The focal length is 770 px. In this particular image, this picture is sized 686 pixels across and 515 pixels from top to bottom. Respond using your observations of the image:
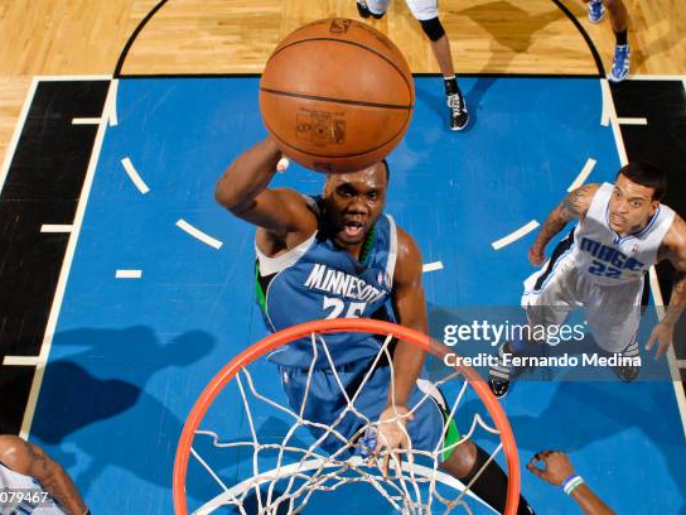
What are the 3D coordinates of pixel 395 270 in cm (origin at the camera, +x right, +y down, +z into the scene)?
(23, 6, 344)

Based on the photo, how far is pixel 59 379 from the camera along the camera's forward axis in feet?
15.1

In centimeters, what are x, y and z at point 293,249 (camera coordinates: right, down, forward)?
(-20, -3, 319)

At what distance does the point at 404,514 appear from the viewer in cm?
340

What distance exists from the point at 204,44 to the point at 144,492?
3734mm

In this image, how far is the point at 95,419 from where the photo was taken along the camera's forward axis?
444 cm

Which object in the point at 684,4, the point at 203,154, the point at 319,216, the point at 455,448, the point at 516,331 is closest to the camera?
the point at 319,216

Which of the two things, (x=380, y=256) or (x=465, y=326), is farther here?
(x=465, y=326)

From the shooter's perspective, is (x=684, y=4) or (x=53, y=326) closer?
(x=53, y=326)

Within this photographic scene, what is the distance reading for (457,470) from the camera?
3.79 m

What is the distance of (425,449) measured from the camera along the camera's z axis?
12.1 ft

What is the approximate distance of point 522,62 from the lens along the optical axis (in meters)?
6.16

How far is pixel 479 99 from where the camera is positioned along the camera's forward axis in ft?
19.4

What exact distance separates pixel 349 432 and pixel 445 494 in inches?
26.8

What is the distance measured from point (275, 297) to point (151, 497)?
1.50 metres

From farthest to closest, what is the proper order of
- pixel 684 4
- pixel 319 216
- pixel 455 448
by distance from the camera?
pixel 684 4 → pixel 455 448 → pixel 319 216

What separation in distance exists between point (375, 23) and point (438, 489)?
157 inches

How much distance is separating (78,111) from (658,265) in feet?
14.2

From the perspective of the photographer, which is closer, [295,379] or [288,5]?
[295,379]

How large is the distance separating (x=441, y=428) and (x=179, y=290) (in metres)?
2.04

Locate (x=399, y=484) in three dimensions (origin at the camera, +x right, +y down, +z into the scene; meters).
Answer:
(0.28, 1.12, 3.81)

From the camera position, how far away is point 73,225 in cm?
529

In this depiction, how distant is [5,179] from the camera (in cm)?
554
